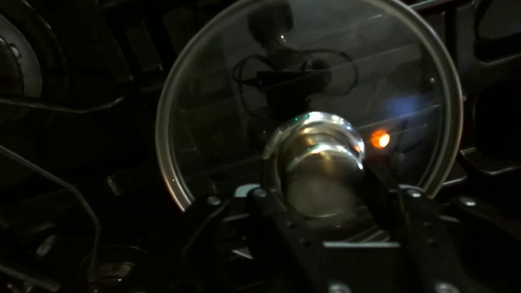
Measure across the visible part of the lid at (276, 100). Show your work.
Physical span ≈ 17.4 cm
Opposite edges: (159, 107), (460, 91)
Span in the image = sqrt((460 - 159)^2 + (107 - 91)^2) = 301 px
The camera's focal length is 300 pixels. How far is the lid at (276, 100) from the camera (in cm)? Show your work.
Distance from the camera = focal length * physical span / span in the image = 300 * 17.4 / 301 = 17.3 cm
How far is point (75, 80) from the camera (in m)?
0.225
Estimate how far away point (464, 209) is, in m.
0.113
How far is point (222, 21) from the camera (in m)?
0.157
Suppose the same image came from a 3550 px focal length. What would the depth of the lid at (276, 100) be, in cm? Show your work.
Distance from the camera = focal length * physical span / span in the image = 3550 * 17.4 / 301 = 205.2 cm
